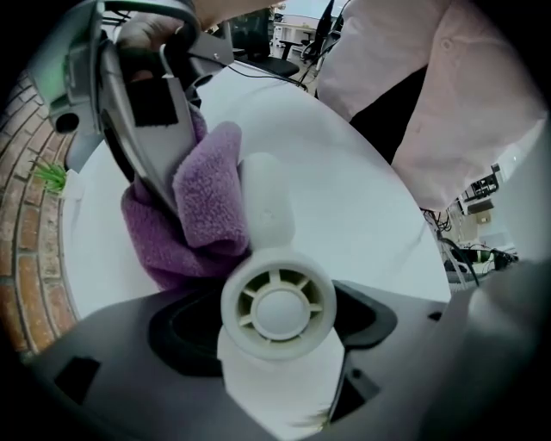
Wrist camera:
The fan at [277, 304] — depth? Approximately 7.7 cm.
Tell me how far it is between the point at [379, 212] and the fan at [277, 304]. Just about 15.4 cm.
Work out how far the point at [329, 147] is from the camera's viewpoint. The depth is 14.7 cm.
